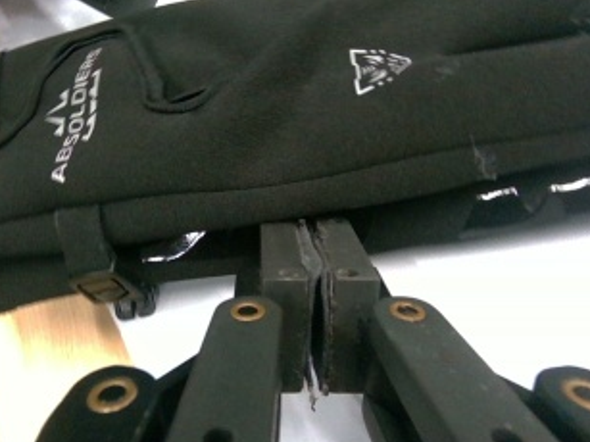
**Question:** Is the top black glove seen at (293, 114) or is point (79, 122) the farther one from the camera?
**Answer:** The farther one is point (79, 122).

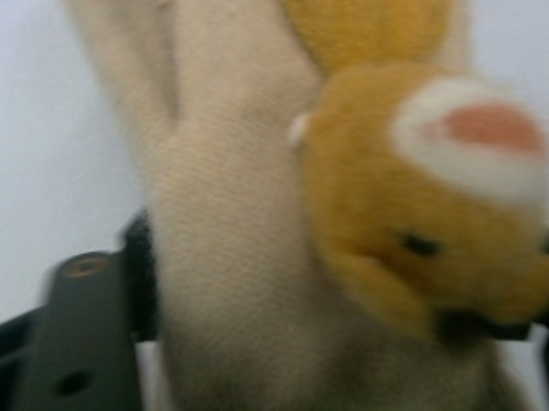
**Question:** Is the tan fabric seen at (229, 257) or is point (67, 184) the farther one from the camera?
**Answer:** The farther one is point (67, 184).

